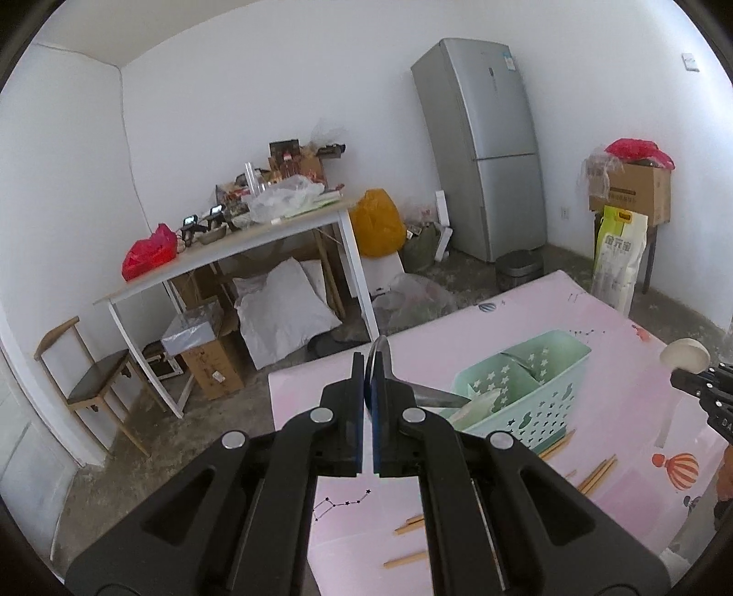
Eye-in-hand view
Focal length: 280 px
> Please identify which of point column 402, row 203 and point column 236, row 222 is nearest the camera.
Point column 236, row 222.
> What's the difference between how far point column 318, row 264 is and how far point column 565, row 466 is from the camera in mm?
Approx. 1282 mm.
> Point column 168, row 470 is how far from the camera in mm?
Approx. 776 mm.
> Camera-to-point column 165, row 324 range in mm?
Approx. 1758 mm.
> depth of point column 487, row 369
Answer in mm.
Approx. 248 mm.
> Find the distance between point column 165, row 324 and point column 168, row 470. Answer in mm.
Approx. 1320 mm.
